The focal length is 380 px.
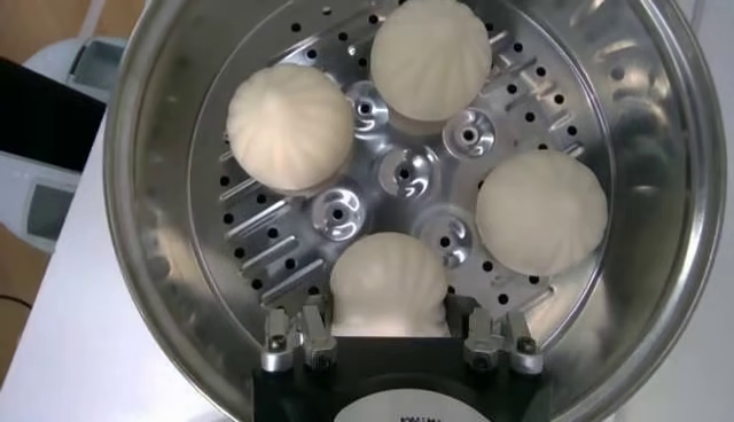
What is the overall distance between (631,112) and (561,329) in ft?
0.453

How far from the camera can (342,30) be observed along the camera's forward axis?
0.259m

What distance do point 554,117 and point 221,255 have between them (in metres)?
0.239

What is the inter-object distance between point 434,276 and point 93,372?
370mm

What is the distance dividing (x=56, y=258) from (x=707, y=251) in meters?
0.524

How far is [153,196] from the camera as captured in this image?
202 mm

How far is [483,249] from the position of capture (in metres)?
0.242

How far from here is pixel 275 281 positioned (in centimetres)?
24.0

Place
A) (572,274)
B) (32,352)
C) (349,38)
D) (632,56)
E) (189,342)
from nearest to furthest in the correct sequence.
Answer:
(189,342) < (632,56) < (572,274) < (349,38) < (32,352)

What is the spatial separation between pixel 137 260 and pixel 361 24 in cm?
20.3

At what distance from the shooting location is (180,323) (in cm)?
17.4

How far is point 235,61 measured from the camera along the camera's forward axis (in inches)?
9.98

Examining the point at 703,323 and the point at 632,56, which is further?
the point at 703,323

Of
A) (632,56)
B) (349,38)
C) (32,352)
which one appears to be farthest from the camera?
(32,352)

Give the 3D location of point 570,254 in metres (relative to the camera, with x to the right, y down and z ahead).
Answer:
(0.110, 0.023, 0.205)

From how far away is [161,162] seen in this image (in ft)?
0.706

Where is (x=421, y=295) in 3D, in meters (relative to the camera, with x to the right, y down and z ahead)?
(0.029, 0.047, 0.216)

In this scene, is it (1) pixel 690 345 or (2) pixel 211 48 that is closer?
(2) pixel 211 48

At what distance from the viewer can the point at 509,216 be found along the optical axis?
0.207 m

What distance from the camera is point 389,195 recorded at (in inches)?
9.72

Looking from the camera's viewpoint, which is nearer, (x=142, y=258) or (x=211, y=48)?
(x=142, y=258)

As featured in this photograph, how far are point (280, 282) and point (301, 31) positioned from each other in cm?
17.1

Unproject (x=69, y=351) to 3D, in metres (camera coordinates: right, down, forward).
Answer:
(-0.304, 0.140, 0.375)
